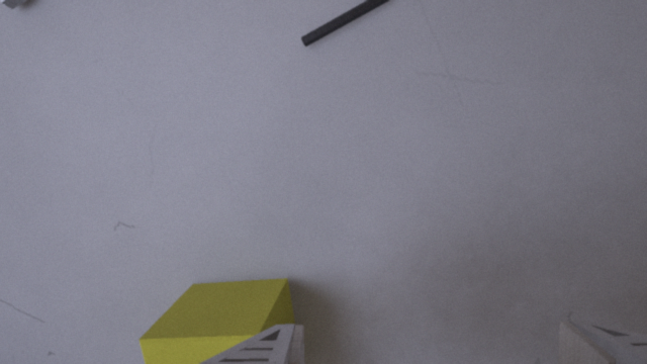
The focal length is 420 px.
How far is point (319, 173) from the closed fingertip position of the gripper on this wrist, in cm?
6.1

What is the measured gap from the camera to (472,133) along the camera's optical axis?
12.3 centimetres

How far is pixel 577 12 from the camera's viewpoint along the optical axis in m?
0.112

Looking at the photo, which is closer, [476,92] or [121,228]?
[476,92]

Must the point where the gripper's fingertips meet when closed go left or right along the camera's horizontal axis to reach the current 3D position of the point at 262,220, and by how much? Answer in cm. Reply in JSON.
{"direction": "left", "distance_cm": 4.6}

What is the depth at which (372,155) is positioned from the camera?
12.9 centimetres

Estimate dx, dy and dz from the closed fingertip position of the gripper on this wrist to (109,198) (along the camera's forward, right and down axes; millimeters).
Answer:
(46, -101, -36)

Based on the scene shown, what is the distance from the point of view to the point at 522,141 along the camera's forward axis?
0.399ft

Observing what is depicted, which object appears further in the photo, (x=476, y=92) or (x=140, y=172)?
(x=140, y=172)

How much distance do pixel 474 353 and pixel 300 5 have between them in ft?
0.407

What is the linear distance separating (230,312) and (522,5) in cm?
12.0

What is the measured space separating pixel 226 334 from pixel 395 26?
0.098 meters

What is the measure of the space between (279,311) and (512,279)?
74 millimetres

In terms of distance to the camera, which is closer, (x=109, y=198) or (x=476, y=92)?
(x=476, y=92)

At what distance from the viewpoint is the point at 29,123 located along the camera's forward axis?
0.145m

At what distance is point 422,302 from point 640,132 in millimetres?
80

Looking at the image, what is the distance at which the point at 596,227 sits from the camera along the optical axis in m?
0.124

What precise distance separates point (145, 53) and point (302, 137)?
57 millimetres

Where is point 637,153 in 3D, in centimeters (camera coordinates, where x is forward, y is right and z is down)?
(11.8, 8.9, -0.8)

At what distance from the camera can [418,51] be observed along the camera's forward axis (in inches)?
4.74

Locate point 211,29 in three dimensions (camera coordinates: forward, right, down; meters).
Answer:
(0.128, -0.035, -0.047)

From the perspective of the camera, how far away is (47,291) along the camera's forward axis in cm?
16.0

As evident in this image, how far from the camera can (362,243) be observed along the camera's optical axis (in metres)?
0.136

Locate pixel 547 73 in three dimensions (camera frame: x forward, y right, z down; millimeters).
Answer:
(116, 63, -30)
